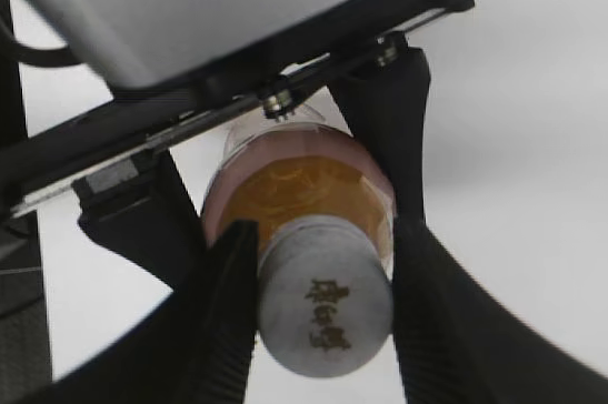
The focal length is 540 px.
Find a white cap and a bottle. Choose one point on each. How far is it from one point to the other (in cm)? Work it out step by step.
White cap: at (324, 284), depth ≈ 11.1 cm
Bottle: at (297, 177), depth ≈ 15.0 cm
Gap in the image plane ≈ 2.1 cm
Depth gap = 15.0 - 11.1 = 3.9 cm
Distance = √(gap in the image plane² + depth gap²) = √(2.1² + 3.9²) = 4.4 cm
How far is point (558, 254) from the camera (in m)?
0.357
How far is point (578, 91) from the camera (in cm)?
34.4
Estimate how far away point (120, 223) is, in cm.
14.3
